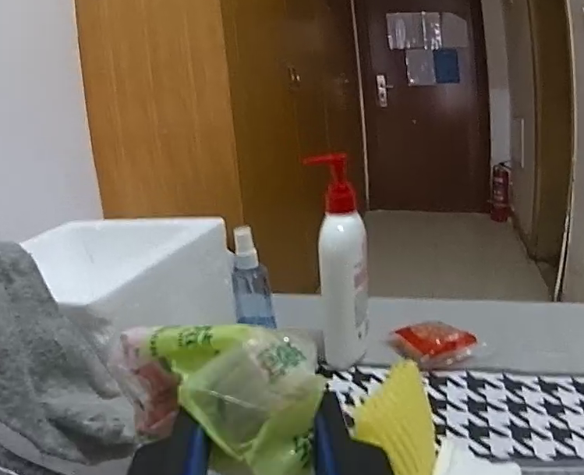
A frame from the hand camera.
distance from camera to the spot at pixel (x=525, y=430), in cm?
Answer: The spot at pixel (x=525, y=430) lies at roughly 32.9 centimetres from the camera.
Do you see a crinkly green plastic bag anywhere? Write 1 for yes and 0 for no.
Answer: 1
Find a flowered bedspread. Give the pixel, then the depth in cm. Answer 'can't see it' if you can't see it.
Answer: can't see it
